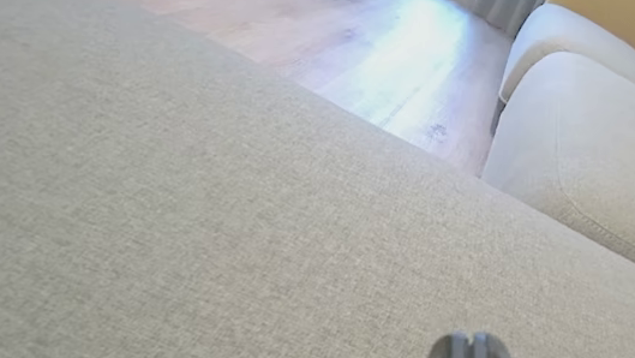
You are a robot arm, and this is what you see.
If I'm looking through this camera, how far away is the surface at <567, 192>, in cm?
About 62.8 cm.
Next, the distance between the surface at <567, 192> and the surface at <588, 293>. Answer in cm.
Estimated: 33.1 cm.
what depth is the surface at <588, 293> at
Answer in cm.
Roughly 32.3 cm.
